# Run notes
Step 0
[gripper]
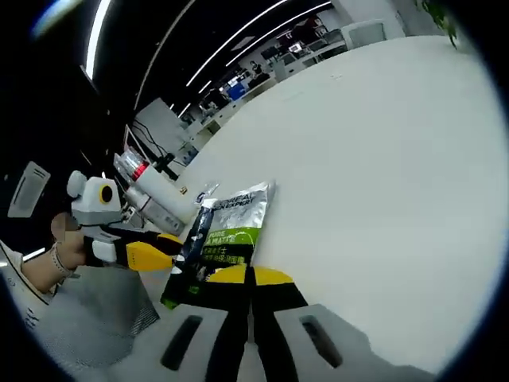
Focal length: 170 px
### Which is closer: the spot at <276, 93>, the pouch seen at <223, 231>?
The pouch seen at <223, 231>

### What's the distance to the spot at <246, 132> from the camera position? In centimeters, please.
44.9 cm

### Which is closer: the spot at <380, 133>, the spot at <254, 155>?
The spot at <380, 133>

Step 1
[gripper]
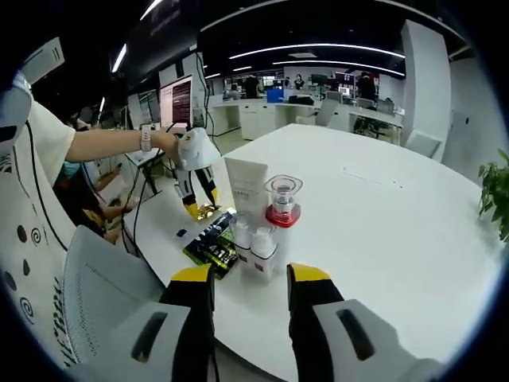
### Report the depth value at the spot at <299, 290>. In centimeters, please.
7.6 cm

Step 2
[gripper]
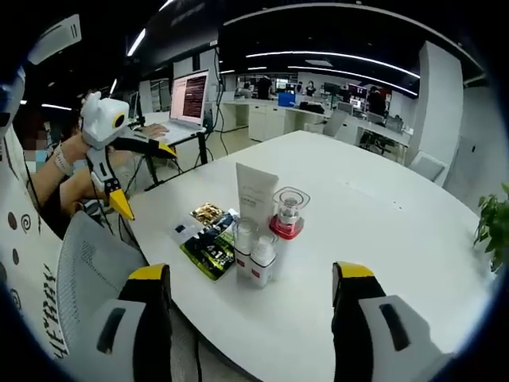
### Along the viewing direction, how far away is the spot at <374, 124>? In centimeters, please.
240.8 cm

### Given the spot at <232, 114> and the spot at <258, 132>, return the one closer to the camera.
The spot at <258, 132>

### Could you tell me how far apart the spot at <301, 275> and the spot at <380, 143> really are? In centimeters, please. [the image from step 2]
358.1 cm

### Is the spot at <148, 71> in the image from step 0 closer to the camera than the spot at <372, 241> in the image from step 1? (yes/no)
No

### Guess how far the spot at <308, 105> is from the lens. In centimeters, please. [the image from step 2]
231.0 cm

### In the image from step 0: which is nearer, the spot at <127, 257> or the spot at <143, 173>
The spot at <127, 257>

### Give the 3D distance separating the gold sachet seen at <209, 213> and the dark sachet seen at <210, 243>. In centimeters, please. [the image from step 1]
9.2 cm

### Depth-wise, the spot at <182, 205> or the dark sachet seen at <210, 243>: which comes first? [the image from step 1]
The dark sachet seen at <210, 243>

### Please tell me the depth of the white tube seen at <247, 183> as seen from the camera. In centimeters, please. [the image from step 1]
20.3 cm

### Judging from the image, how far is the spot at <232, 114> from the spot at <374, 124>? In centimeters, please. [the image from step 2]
302.9 cm

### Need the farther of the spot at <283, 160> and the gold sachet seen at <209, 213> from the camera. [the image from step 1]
The spot at <283, 160>

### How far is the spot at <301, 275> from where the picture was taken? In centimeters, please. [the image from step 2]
26.8 cm

